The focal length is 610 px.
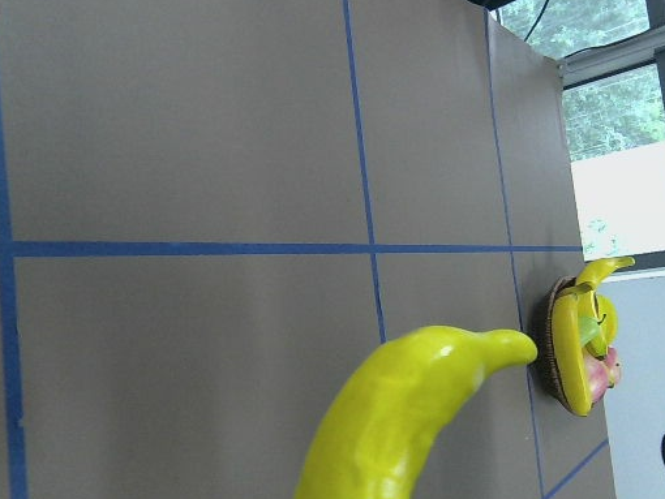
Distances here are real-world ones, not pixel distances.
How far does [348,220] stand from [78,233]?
30.8 cm

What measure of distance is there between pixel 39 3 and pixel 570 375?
2.813 feet

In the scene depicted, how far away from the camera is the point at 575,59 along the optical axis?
1311mm

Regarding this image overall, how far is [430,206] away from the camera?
0.789 meters

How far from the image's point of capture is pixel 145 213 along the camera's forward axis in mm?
436

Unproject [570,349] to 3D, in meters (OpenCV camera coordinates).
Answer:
(0.362, 0.154, 0.937)

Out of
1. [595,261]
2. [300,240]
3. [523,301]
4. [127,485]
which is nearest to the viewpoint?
[127,485]

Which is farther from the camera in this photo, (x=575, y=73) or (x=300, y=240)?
(x=575, y=73)

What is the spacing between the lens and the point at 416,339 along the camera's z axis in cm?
23.8

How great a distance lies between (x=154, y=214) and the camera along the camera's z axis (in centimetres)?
44.2

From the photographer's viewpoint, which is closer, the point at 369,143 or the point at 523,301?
the point at 369,143

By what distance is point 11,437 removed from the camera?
33.8 centimetres

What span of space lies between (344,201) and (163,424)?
12.08 inches

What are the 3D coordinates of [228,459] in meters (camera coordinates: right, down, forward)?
(-0.081, 0.164, 0.464)

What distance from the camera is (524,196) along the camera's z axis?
106.9cm

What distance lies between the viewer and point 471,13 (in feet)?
3.225

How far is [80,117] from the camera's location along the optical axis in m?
0.404

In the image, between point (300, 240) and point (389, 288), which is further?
point (389, 288)

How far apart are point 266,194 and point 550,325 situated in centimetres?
60.0

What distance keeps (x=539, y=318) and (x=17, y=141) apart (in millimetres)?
862

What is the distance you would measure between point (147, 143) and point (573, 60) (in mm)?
1127

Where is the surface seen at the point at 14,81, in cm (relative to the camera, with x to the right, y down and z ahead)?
(-19.8, -10.5, 37.2)

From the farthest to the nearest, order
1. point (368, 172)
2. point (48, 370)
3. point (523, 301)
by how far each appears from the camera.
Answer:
point (523, 301) → point (368, 172) → point (48, 370)
